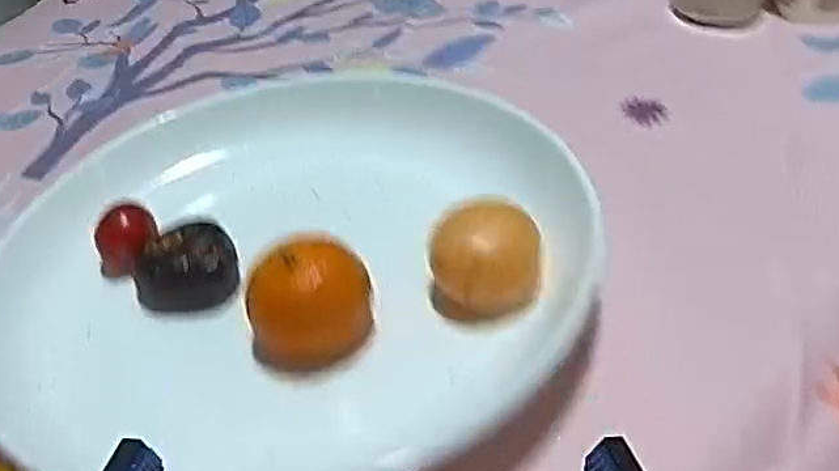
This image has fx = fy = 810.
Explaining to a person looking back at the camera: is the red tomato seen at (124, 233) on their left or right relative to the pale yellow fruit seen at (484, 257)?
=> right
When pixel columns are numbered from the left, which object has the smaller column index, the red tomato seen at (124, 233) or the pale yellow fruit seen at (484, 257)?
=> the red tomato
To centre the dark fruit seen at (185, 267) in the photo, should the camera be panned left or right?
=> left
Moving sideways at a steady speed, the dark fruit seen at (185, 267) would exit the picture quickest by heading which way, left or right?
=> left
